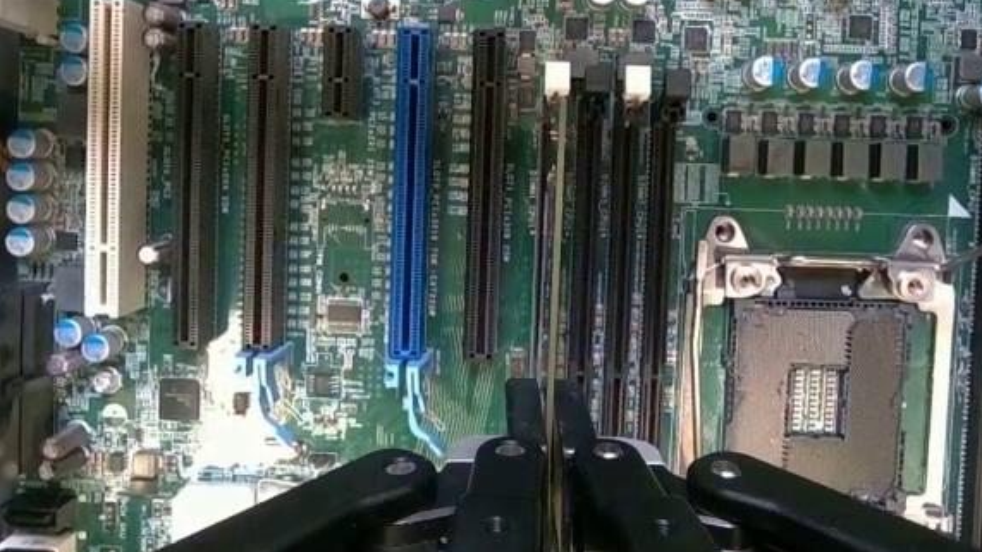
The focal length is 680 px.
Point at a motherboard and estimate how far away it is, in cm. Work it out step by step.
Pixel: (375, 220)
Endpoints: (53, 228), (976, 212)
Apparent size = sqrt((976 - 53)^2 + (228 - 212)^2) = 923 px
Physical size: about 26.4 cm
Depth = focal length * physical size / apparent size = 680 * 26.4 / 923 = 19.4 cm
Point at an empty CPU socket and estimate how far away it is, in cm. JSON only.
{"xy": [821, 375], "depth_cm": 19.0}
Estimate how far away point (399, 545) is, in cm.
9.3
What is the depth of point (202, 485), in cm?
19.3
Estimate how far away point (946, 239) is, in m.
0.19
